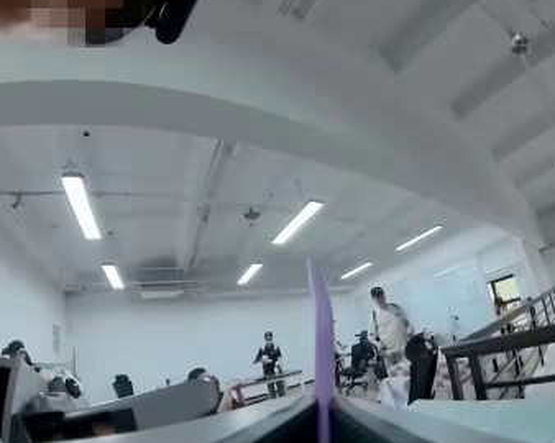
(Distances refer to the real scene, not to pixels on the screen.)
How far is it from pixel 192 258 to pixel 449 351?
5158 millimetres

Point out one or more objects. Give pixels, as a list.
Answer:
- straw (321,420)

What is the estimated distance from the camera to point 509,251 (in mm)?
4188

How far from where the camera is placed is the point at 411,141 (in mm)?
1665

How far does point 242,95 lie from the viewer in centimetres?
104.4

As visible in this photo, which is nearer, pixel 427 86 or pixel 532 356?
pixel 532 356

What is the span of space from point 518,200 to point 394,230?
3010 millimetres

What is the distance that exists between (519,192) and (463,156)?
11.956 feet

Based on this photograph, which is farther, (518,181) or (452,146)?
(518,181)

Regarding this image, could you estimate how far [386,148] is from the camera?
1.402 m

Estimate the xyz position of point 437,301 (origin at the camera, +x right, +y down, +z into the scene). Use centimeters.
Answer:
(358.2, 169.8, 458.6)

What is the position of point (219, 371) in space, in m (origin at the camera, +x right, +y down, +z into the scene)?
(-1.509, 3.406, 5.158)

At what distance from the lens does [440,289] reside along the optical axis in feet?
15.230

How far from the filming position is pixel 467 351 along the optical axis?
0.883 meters

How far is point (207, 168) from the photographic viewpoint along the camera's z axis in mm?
3210

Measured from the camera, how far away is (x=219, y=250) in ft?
18.350

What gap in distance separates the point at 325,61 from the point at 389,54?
1140 mm

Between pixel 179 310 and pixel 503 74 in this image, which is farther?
pixel 179 310
